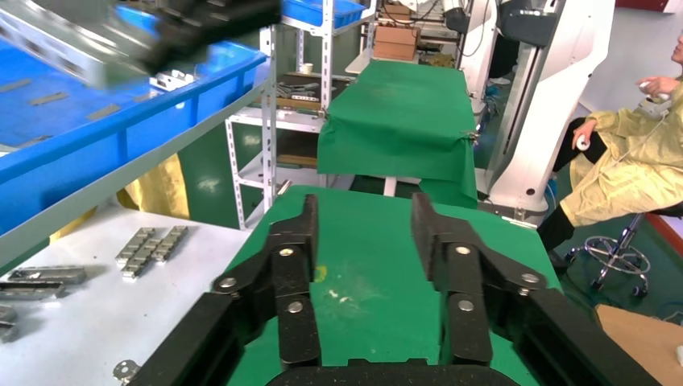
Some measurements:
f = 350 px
[INFO] estimated 3D distance, the spot at (226, 56) to the spot at (271, 364): 445 mm
[INFO] range to the spot at (226, 56): 543 mm
[INFO] depth to the spot at (271, 364): 379 mm
